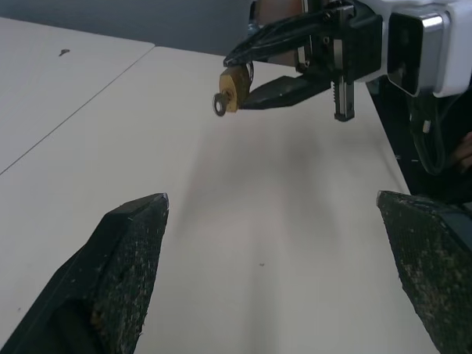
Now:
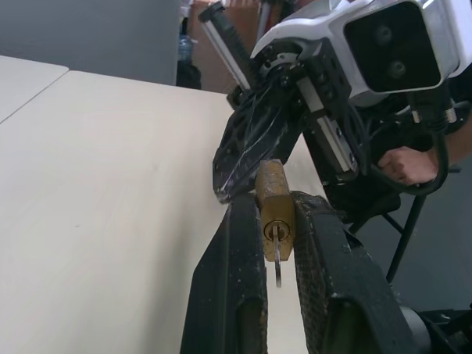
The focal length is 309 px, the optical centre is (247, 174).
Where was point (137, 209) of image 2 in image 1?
[220, 163]
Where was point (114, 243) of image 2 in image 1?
[201, 189]
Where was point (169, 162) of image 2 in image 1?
[247, 125]
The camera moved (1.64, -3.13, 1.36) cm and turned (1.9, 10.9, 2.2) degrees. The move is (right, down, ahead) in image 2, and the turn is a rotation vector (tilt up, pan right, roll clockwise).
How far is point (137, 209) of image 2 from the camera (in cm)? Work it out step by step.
Same point in image 1: (220, 163)
Lens distortion: small
With the camera's turn undone = (220, 163) rotated by (-1.9, -10.9, -2.2) degrees = (159, 175)
Disparity in y = 175 - 209 = -34 px
Pixels from centre = 175 - 174 = 1 px
Depth = (focal length * move down - pixels from centre * move ahead) / disparity = (309 * (-3.13) - 1 * 1.36) / (-34) = (-967.17 - 1.36) / (-34) = -968.53 / (-34) = 28.5 cm
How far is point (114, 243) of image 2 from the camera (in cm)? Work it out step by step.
Same point in image 1: (201, 189)
Lens distortion: small
With the camera's turn undone = (201, 189) rotated by (-1.9, -10.9, -2.2) degrees = (139, 203)
Disparity in y = 203 - 243 = -40 px
Pixels from centre = 203 - 174 = 29 px
Depth = (focal length * move down - pixels from centre * move ahead) / disparity = (309 * (-3.13) - 29 * 1.36) / (-40) = (-967.17 - 39.44) / (-40) = -1006.61 / (-40) = 25.2 cm
